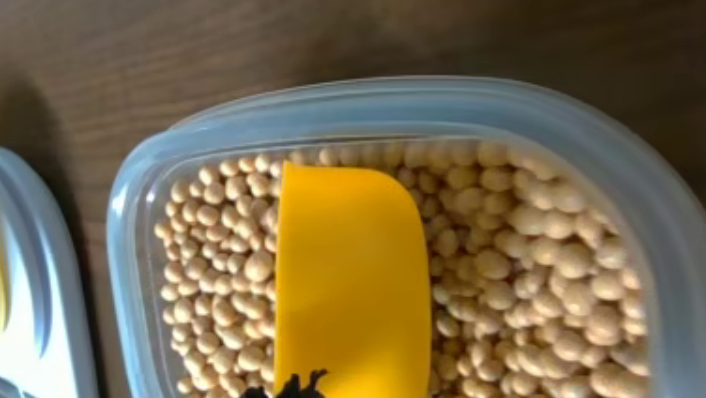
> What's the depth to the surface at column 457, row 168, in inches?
5.4 inches, roughly.
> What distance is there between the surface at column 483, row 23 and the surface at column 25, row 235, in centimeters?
Somewhere around 26.3 centimeters.
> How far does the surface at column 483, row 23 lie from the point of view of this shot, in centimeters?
Depth: 18.5 centimeters.
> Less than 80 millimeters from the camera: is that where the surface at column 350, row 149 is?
Nope
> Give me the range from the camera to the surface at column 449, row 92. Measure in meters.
I'd estimate 0.120 meters.
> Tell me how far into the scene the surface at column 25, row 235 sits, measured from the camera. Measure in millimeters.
Its depth is about 315 millimeters.
